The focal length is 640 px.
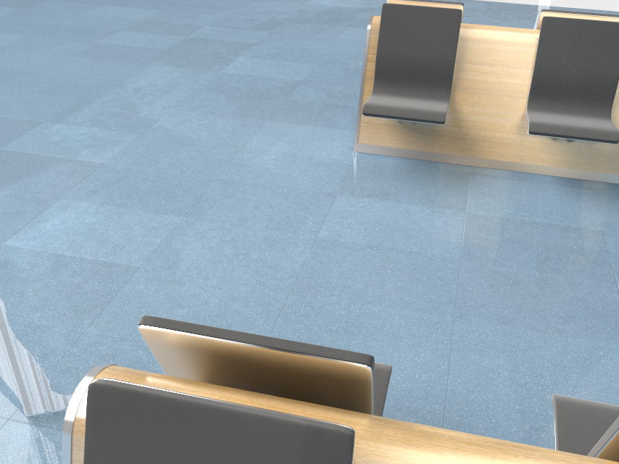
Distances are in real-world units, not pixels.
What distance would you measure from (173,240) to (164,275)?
0.31m

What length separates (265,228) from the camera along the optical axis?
3.39m

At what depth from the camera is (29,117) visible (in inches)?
184

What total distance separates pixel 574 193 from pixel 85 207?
2824mm

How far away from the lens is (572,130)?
3.59 m

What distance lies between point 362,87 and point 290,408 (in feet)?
10.6

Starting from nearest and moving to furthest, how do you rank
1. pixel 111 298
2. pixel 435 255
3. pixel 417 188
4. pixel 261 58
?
pixel 111 298 → pixel 435 255 → pixel 417 188 → pixel 261 58

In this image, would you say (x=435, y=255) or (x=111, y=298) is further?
(x=435, y=255)

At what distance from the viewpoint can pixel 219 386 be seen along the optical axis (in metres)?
1.34

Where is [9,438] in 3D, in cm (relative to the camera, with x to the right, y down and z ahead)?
(-101, 70, 218)

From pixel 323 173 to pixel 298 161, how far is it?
234 mm

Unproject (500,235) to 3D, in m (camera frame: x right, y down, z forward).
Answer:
(1.01, 0.02, 3.37)

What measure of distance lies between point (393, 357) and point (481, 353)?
36 centimetres

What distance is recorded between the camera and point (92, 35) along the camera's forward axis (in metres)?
6.63

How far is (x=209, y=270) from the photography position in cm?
306

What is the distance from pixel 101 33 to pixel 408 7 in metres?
3.89

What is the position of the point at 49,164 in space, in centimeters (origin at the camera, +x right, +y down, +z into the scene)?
(-160, -42, 402)

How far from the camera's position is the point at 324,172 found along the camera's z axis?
13.1 feet

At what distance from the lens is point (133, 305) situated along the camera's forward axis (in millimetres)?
2815

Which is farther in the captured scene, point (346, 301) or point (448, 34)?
point (448, 34)

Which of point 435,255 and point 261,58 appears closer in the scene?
point 435,255

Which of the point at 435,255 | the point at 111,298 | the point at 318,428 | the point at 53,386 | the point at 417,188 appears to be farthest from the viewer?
the point at 417,188

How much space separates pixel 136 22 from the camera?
23.3ft
